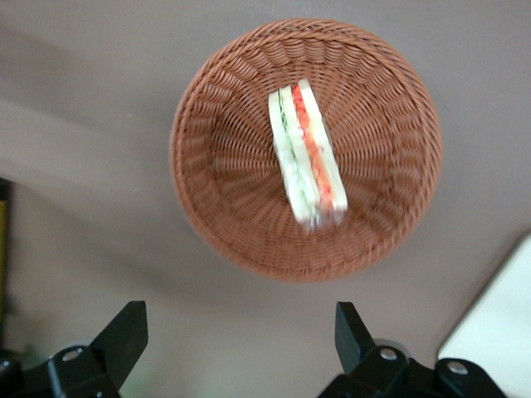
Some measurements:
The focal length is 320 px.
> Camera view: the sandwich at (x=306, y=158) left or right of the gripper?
right
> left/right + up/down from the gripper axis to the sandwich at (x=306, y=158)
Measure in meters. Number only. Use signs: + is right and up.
(0.050, 0.070)
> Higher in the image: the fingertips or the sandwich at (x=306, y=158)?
the sandwich at (x=306, y=158)
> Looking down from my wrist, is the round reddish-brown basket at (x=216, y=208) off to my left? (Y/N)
Y
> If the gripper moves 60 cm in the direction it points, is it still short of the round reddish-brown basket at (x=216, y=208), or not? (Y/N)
N
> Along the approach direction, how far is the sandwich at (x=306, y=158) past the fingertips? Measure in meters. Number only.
0.156
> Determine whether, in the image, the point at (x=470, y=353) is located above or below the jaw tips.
below
